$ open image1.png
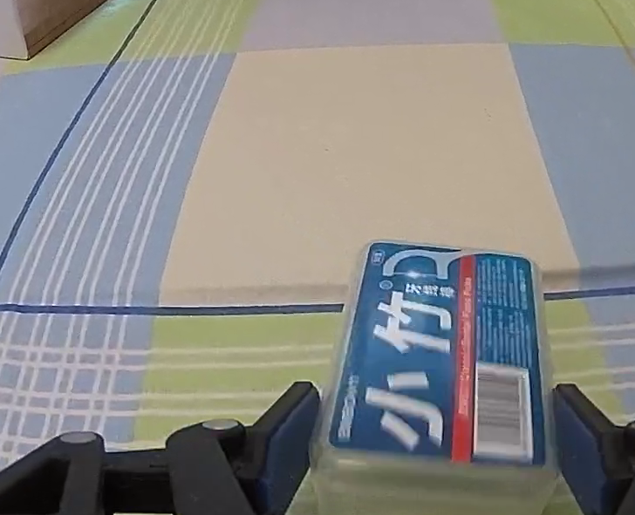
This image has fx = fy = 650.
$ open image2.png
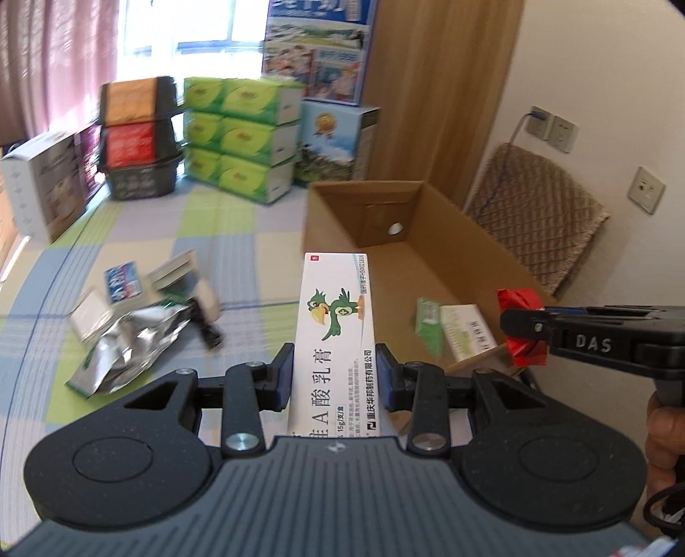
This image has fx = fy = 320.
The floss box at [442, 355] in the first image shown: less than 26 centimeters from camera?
Yes
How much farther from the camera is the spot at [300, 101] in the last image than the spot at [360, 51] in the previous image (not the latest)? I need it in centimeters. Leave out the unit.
23.7
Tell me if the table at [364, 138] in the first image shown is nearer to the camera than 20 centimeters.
No
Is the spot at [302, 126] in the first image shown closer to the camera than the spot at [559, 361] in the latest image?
Yes
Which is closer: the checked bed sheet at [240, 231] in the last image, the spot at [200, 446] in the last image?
spot at [200, 446] in the last image
